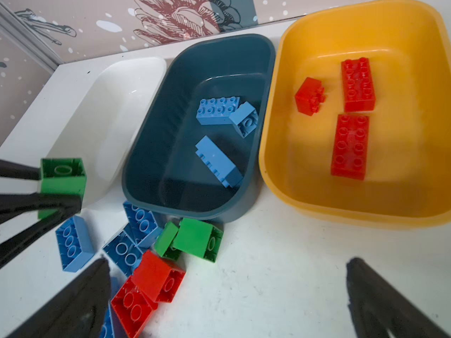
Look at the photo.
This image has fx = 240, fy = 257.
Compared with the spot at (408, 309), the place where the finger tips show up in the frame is higher.
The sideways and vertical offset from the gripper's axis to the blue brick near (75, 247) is 19.8 centimetres to the left and 17.5 centimetres down.
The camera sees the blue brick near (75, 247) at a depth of 31.0 centimetres.
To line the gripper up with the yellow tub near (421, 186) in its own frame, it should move 18.5 centimetres to the right and 5.5 centimetres down.
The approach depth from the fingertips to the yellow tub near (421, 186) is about 11.6 centimetres.
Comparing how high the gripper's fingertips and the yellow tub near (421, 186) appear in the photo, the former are lower.
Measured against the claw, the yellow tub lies right.
